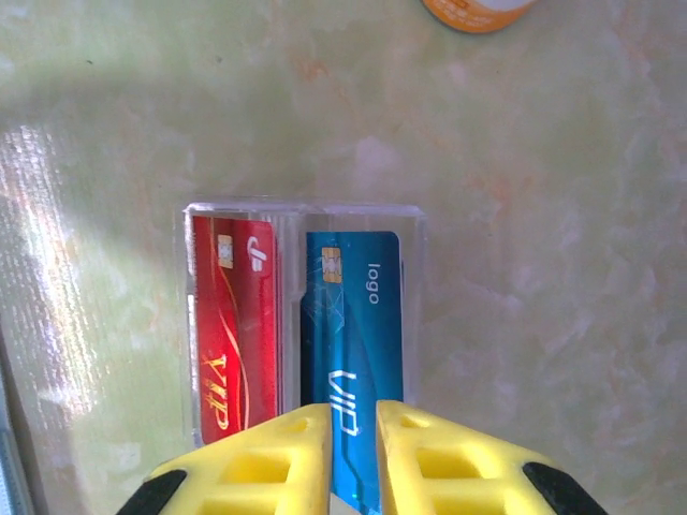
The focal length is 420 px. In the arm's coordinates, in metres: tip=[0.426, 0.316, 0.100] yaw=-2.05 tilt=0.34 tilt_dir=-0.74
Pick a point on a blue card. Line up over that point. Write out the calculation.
Blue card: pixel (349, 322)
Spot straight below the gripper: (343, 370)
Error right in the picture ≈ 0.002 m
Error up in the picture ≈ 0.014 m
Picture right, in the arm's axes = (cos(yaw), sin(yaw)) = (cos(-2.05), sin(-2.05)) = (-0.461, -0.887)
Picture up, in the arm's axes = (-sin(yaw), cos(yaw)) = (0.887, -0.461)
Move = error right × picture right + error up × picture up = 0.002 × (-0.461, -0.887) + 0.014 × (0.887, -0.461) = (0.011, -0.008) m
New position = tip + move = (0.426, 0.316) + (0.011, -0.008) = (0.437, 0.308) m
Length of the move = √(0.011² + (-0.008)²) = 0.014 m
Already lined up (within 0.02 m)? 0.014 < 0.02, so yes
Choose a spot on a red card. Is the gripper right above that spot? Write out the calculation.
Red card: pixel (231, 322)
Spot straight below the gripper: (343, 370)
Error right in the picture ≈ -0.036 m
Error up in the picture ≈ 0.011 m
Picture right, in the arm's axes = (cos(yaw), sin(yaw)) = (cos(-2.05), sin(-2.05)) = (-0.461, -0.887)
Picture up, in the arm's axes = (-sin(yaw), cos(yaw)) = (0.887, -0.461)
Move = error right × picture right + error up × picture up = -0.036 × (-0.461, -0.887) + 0.011 × (0.887, -0.461) = (0.026, 0.027) m
New position = tip + move = (0.426, 0.316) + (0.026, 0.027) = (0.452, 0.343) m
Length of the move = √(0.026² + 0.027²) = 0.037 m
Lined up (within 0.02 m)? 0.037 ≥ 0.02, so no
